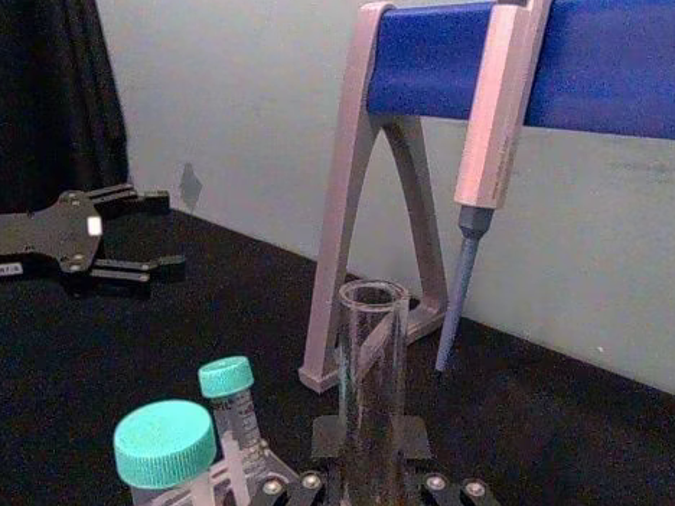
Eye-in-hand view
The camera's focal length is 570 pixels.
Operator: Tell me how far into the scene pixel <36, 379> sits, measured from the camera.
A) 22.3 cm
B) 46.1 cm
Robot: B)
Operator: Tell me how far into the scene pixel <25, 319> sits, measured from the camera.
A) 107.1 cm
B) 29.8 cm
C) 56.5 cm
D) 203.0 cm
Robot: C)
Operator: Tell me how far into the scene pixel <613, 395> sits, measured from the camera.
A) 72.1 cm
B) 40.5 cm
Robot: B)
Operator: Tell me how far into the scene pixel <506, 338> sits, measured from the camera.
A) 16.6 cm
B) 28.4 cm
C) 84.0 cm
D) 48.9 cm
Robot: D)
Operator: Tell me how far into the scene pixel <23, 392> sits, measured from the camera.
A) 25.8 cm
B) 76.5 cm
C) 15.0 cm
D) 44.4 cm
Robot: D)
